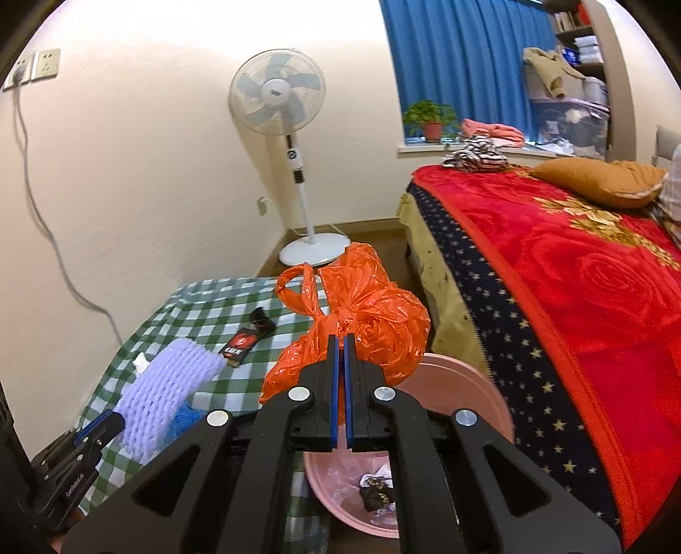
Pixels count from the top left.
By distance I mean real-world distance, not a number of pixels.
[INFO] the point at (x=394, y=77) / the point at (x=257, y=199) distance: 1025 mm
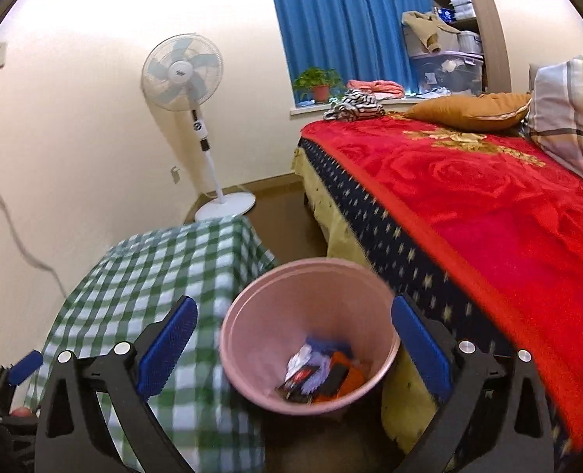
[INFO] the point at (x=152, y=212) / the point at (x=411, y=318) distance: 1134 mm
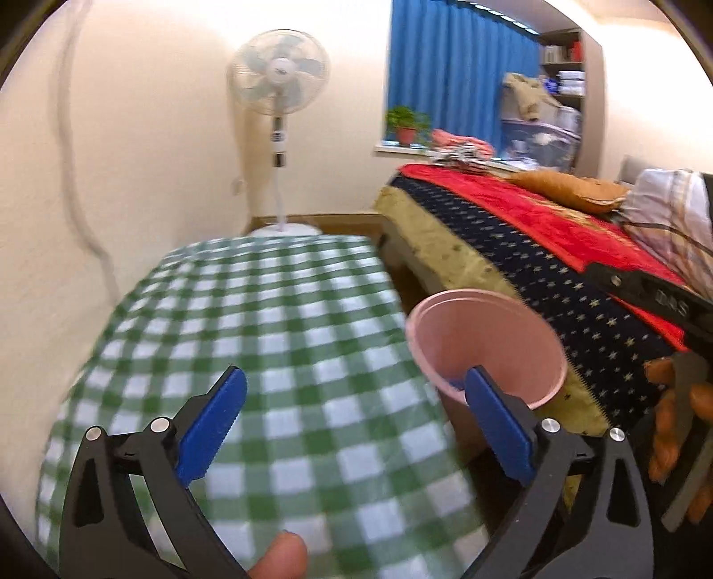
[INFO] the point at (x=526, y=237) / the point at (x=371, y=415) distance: 408 mm
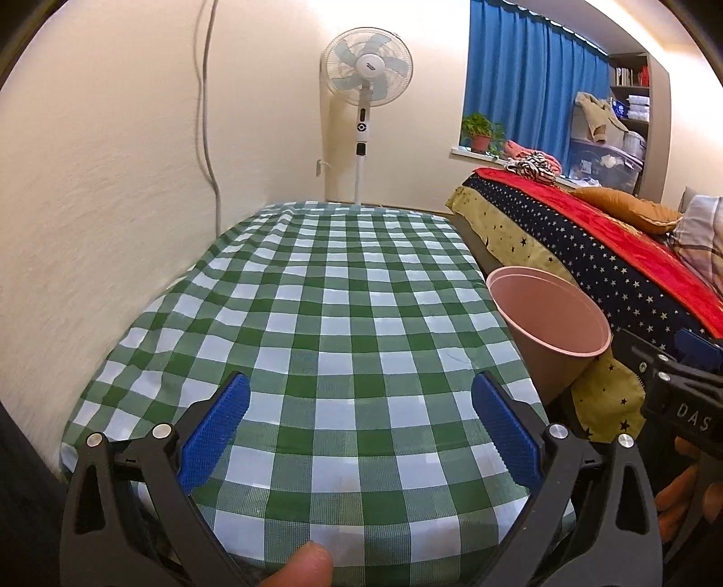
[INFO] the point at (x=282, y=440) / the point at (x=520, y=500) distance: 188 mm
